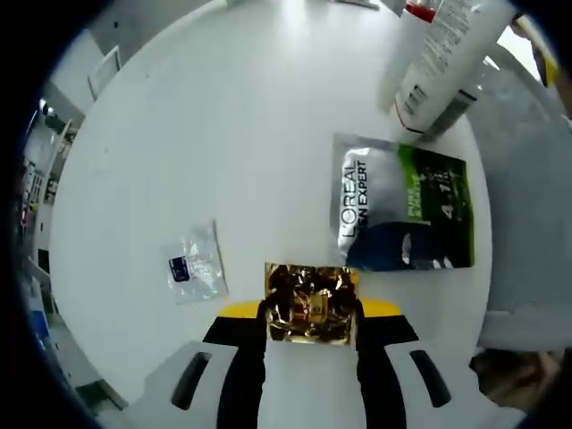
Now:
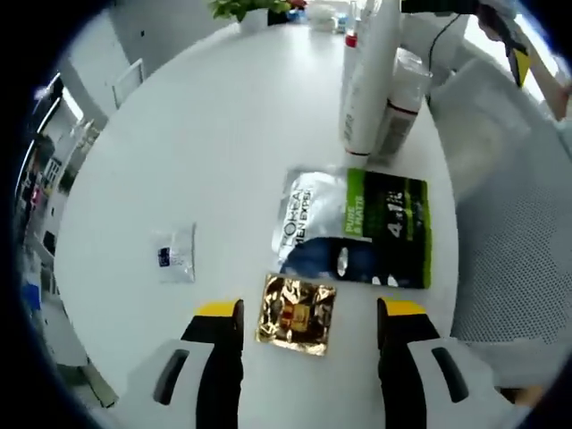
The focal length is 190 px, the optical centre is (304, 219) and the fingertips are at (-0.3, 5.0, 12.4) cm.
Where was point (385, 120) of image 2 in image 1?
[449, 100]
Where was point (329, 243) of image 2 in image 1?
[392, 229]
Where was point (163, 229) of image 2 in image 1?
[178, 235]
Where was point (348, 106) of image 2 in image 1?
[418, 81]
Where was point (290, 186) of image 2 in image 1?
[341, 165]
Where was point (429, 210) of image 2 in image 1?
[469, 190]
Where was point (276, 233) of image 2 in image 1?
[332, 222]
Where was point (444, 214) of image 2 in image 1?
[479, 193]
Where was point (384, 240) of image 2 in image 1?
[440, 223]
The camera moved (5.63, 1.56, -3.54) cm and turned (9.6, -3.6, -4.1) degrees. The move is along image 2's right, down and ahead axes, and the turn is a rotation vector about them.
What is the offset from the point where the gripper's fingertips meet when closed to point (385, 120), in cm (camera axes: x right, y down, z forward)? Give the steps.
Same point in image 1: (449, 100)
Lens distortion: too large to triangulate
Depth ≈ 13.6 cm
Right of the camera ≈ 7.0 cm
Down from the camera ≈ -8.5 cm
Offset = (right, down, depth) − fingertips = (7.0, -8.5, 13.6) − (-0.3, 5.0, 12.4) = (7.3, -13.5, 1.2) cm
Would the fingertips close on that exact spot? no
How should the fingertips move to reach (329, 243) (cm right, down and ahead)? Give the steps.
Same point in image 1: (392, 229)
Lens distortion: too large to triangulate
Depth ≈ 16.7 cm
Right of the camera = (x − centre x) × depth ÷ focal length = (329 − 304) × 16.7 ÷ 190 = 2.2 cm
Down from the camera = (y − centre y) × depth ÷ focal length = (243 − 219) × 16.7 ÷ 190 = 2.1 cm
Offset = (right, down, depth) − fingertips = (2.2, 2.1, 16.7) − (-0.3, 5.0, 12.4) = (2.5, -2.9, 4.3) cm
Would the fingertips close on that exact spot? no
